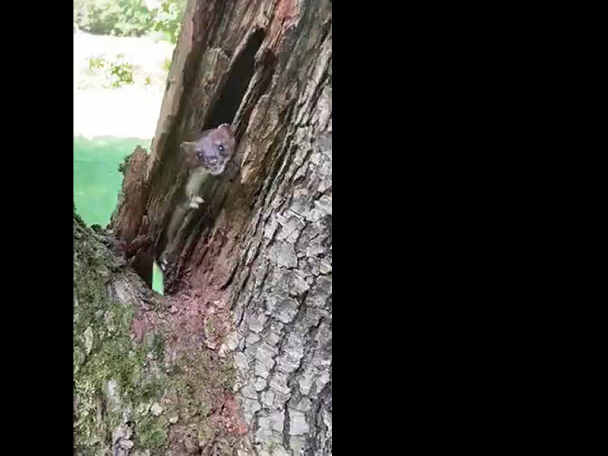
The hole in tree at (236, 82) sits 1.26 metres from the camera.
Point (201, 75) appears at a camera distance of 1.27 metres.
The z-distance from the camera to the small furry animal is 1.28 metres.
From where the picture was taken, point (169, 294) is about 1.33 metres away.
